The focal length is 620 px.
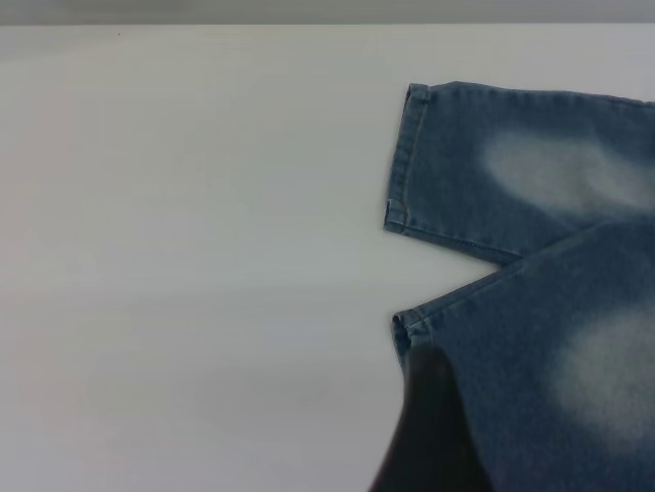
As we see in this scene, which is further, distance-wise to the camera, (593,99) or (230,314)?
(593,99)

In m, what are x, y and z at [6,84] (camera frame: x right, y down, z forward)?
(-0.335, -0.173, 0.647)

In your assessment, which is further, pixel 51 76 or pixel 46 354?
pixel 51 76

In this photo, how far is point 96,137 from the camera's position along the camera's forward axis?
604mm

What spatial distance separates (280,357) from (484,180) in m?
0.246

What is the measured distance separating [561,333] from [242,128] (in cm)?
34.9

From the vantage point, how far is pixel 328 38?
70.3 centimetres

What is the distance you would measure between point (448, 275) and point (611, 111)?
260 millimetres

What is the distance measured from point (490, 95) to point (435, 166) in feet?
0.382

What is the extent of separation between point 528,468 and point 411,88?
0.389 meters

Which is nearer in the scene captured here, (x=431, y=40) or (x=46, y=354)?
(x=46, y=354)

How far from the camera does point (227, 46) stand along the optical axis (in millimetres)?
692

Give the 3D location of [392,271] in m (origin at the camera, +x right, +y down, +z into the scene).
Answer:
(0.048, 0.014, 0.512)

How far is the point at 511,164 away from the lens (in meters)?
0.578

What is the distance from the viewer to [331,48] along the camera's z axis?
2.270ft

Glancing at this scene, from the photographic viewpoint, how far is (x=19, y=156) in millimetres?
588

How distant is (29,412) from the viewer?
1.447ft

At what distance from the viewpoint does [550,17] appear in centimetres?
74.0

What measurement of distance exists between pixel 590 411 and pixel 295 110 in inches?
15.19

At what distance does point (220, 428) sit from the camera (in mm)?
435

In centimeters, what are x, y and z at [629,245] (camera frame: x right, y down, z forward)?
(23.4, -0.6, 50.2)
